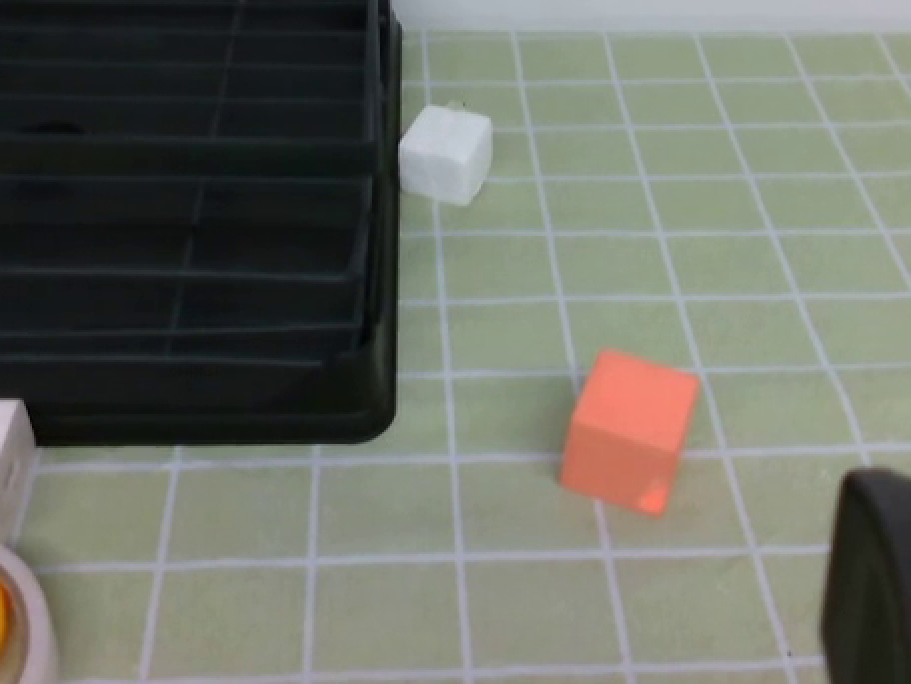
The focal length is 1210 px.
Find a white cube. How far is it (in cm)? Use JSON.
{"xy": [446, 153], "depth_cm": 51.5}
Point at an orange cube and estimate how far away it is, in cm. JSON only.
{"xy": [630, 427], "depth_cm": 38.5}
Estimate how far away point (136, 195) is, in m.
0.49
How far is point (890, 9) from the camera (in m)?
0.67
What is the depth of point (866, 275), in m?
0.51
